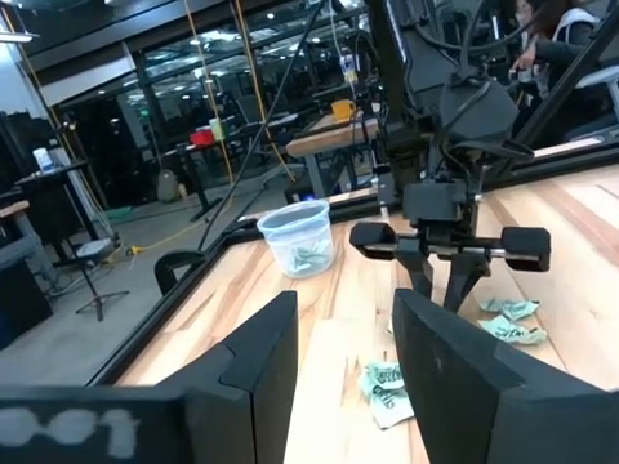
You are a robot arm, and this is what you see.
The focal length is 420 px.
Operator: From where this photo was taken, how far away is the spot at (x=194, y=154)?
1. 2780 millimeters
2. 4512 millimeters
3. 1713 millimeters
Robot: 2. 4512 millimeters
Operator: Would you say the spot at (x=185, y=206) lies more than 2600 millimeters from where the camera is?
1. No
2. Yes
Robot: 2. Yes
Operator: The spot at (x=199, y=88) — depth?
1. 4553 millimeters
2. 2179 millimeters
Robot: 1. 4553 millimeters
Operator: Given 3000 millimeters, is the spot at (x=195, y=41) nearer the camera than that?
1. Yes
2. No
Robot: 2. No
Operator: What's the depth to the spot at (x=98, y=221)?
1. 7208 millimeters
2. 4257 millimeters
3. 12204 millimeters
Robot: 2. 4257 millimeters
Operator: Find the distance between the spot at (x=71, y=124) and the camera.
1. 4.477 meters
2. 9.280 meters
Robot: 1. 4.477 meters
